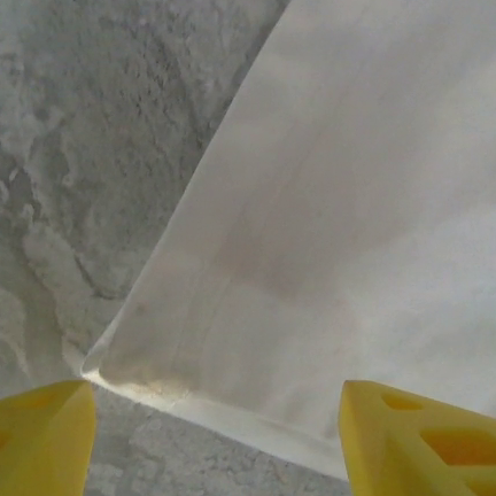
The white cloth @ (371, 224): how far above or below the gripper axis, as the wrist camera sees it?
For the arm to point straight at the white cloth, its up/down shift in the gripper's own frame is 2.7 centimeters up.
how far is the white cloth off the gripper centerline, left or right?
The sideways correction needed to align the end effector with the white cloth is 3.7 centimeters right.
